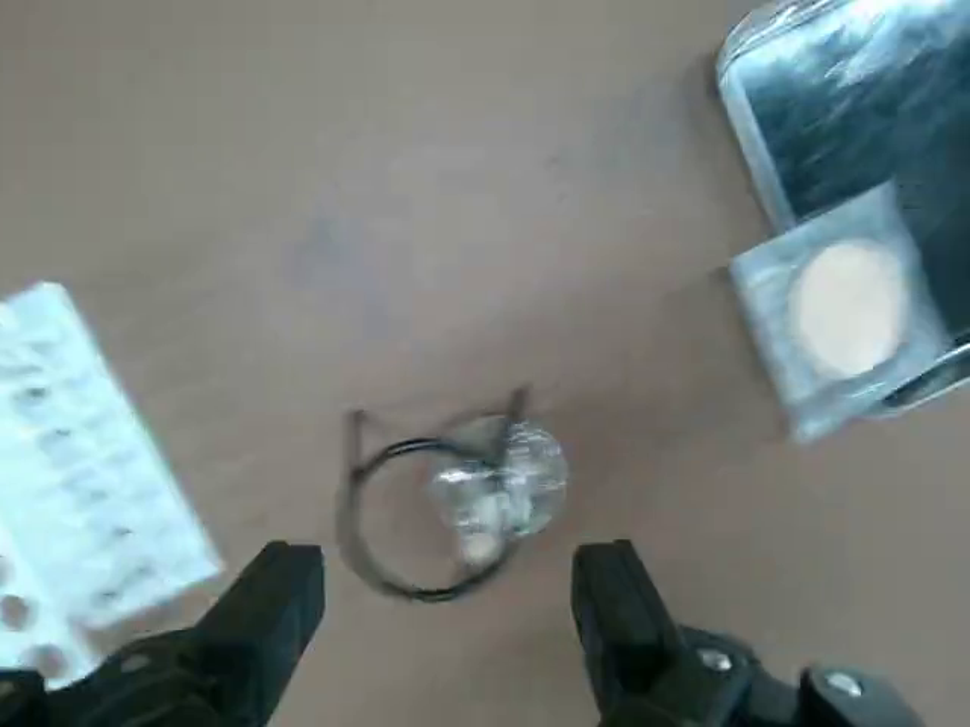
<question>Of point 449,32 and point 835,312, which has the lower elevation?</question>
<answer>point 449,32</answer>
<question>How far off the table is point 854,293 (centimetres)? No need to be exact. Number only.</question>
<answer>2</answer>
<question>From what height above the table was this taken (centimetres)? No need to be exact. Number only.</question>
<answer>38</answer>
